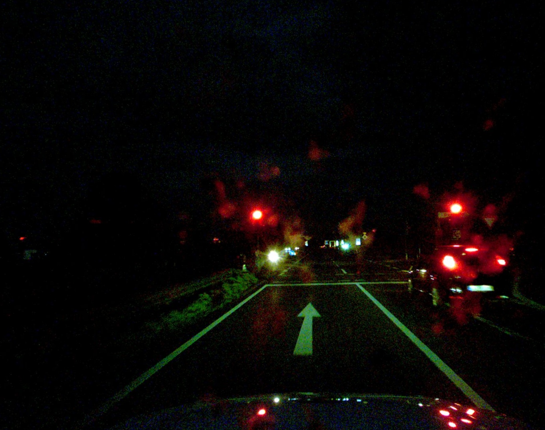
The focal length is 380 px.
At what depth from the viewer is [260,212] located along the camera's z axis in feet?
69.7

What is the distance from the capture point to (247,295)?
11843mm

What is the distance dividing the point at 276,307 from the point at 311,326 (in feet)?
8.54

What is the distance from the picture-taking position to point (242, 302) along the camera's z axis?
34.2 feet

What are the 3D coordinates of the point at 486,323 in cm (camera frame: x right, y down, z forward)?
(395, 198, 665)

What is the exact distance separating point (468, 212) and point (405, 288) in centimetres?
1766

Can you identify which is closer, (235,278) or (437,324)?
(437,324)

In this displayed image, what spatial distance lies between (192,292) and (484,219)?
55.1 feet

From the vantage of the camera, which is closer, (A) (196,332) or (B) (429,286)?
(A) (196,332)

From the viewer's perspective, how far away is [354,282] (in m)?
15.0

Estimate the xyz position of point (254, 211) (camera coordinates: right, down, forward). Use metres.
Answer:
(-0.96, -0.20, 21.27)

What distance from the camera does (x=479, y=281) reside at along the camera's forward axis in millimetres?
7863

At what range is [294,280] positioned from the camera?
16824 mm

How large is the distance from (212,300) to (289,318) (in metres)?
2.23

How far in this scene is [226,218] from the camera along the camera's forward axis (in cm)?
4745

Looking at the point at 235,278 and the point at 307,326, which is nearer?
the point at 307,326

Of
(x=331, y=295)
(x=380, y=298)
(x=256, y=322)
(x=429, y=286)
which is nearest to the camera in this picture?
(x=256, y=322)

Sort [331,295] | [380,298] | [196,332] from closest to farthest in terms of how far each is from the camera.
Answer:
[196,332] → [380,298] → [331,295]

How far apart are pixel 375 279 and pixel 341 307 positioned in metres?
7.45

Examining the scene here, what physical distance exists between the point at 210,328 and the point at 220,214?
4082 centimetres

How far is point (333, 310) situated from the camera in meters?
8.62

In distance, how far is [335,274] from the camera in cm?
1945

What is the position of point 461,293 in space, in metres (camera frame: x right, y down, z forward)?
(4.10, 1.68, 7.91)
